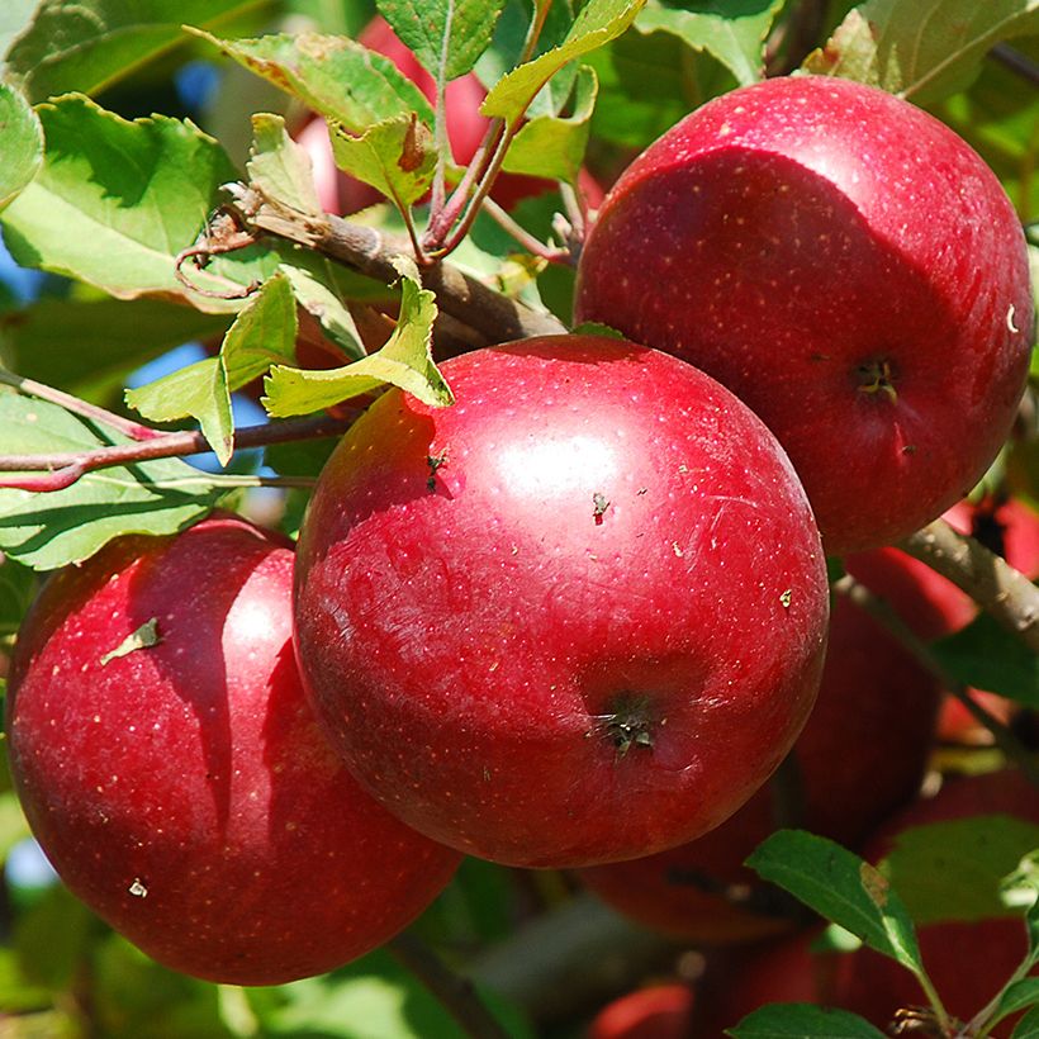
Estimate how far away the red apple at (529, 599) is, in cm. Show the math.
Opposite edges: (294, 599), (830, 599)
True size ≈ 7.9 cm
Apparent size = 830 - 294 = 536 px
Focal length ≈ 4290 px
Distance from the camera = focal length * true size / apparent size = 4290 * 7.9 / 536 = 63.2 cm
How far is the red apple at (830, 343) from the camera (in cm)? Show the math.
Opposite edges: (649, 147), (993, 464)
True size ≈ 7.2 cm
Apparent size = sqrt((993 - 649)^2 + (464 - 147)^2) = 468 px
Distance from the camera = focal length * true size / apparent size = 4290 * 7.2 / 468 = 66.0 cm
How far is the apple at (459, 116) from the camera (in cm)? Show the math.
Opposite edges: (358, 40), (602, 193)
True size ≈ 5.9 cm
Apparent size = sqrt((602 - 358)^2 + (193 - 40)^2) = 288 px
Distance from the camera = focal length * true size / apparent size = 4290 * 5.9 / 288 = 87.9 cm
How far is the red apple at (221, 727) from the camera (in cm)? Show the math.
Opposite edges: (100, 550), (327, 971)
True size ≈ 7.5 cm
Apparent size = sqrt((327 - 100)^2 + (971 - 550)^2) = 478 px
Distance from the camera = focal length * true size / apparent size = 4290 * 7.5 / 478 = 67.3 cm
